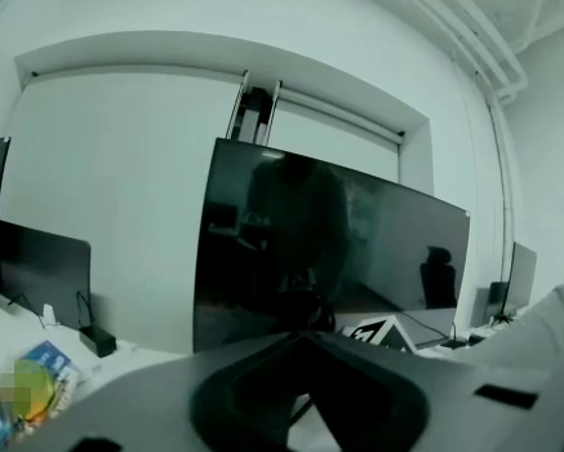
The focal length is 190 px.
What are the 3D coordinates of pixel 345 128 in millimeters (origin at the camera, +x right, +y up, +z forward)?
(296, 476, 861)

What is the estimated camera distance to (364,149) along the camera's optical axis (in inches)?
34.58

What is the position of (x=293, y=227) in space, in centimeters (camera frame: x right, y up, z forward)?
(1.8, -0.3, 29.9)

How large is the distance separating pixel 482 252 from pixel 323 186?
1.275m

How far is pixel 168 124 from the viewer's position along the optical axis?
0.641 m

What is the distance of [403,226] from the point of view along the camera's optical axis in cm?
33.6

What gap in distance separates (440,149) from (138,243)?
4.386 feet

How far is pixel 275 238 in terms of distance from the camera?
0.294 m

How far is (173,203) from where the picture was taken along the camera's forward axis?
2.055ft

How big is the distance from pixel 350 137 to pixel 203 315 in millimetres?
930

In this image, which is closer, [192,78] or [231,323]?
[231,323]

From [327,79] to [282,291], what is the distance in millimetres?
837

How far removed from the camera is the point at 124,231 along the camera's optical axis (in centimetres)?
58.0

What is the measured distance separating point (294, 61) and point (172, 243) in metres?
0.803

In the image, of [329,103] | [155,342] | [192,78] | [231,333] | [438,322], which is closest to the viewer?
[231,333]

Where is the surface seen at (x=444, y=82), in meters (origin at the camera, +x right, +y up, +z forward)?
(1.044, 0.990, 0.875)

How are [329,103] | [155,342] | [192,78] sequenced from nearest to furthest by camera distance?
[155,342] → [192,78] → [329,103]

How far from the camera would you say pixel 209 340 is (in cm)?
27.6

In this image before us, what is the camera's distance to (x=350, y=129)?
0.868 meters

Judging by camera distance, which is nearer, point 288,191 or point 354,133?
point 288,191

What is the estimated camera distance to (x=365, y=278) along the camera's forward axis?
31.9cm

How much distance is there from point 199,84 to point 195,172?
0.385 m

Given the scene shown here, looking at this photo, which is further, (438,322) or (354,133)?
(354,133)
